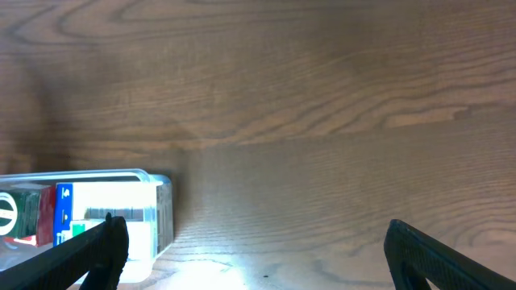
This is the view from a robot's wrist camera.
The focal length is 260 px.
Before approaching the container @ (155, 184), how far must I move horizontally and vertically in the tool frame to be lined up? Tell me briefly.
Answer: Shift 136 mm to the left and 124 mm down.
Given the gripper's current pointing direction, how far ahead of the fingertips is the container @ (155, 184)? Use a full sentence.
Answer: The forward offset of the container from the gripper's fingertips along the gripper's pointing direction is 223 mm.
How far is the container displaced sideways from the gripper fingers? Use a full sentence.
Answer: Measured left/right from the fingertips, the container sits 136 mm to the left.
